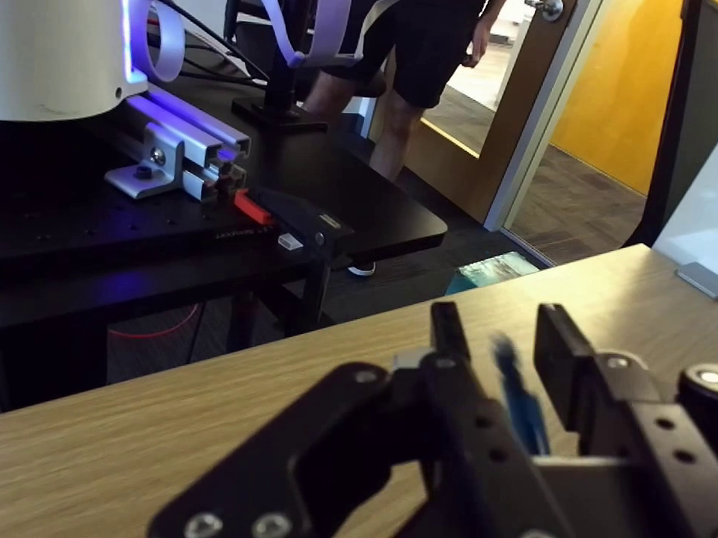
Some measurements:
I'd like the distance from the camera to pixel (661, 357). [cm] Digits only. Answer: 42.9
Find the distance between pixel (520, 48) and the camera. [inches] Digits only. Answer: 81.2
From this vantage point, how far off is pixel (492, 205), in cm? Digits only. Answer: 232.1
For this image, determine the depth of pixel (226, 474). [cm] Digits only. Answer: 9.2
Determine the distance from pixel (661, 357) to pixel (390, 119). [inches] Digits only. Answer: 58.5
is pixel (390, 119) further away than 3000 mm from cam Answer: no
